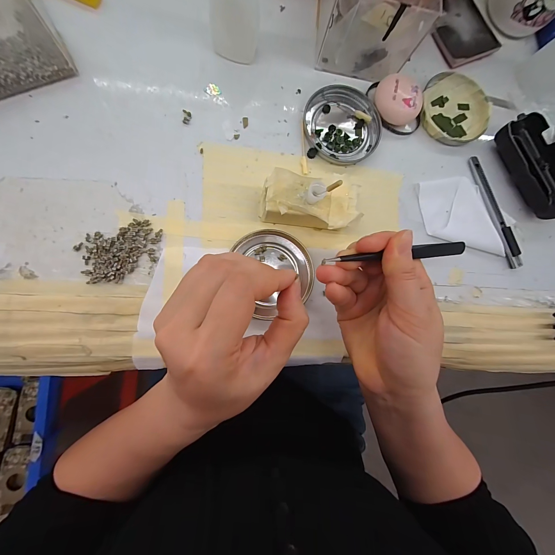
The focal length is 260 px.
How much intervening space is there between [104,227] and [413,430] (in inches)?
11.95

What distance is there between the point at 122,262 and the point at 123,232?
1.05 inches

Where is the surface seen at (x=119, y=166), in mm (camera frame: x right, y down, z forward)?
(-141, -99, 230)

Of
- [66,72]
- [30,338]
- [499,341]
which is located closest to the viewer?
[30,338]

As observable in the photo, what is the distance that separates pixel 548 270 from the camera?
0.284m

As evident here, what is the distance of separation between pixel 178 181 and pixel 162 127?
53mm

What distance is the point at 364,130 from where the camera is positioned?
0.874 ft

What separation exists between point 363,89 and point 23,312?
0.372 meters

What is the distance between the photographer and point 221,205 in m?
0.239

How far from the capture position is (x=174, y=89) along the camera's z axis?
244 millimetres

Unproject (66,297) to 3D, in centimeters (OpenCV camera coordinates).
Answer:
(-17.1, 1.7, 20.9)

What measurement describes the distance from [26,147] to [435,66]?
0.411 metres

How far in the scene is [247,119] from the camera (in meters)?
0.251

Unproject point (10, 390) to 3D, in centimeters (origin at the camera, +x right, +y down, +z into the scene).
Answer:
(-45.0, 19.1, 43.5)

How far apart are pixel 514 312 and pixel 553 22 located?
34.5 cm

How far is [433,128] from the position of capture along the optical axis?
271 mm

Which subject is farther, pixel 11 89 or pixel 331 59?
pixel 331 59

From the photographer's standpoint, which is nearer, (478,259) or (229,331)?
(229,331)

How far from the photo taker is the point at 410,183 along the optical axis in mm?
270

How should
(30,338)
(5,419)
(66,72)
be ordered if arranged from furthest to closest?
(5,419) > (66,72) > (30,338)

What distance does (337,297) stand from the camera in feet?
0.534

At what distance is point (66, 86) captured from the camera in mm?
228

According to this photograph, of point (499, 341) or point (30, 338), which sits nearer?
point (30, 338)
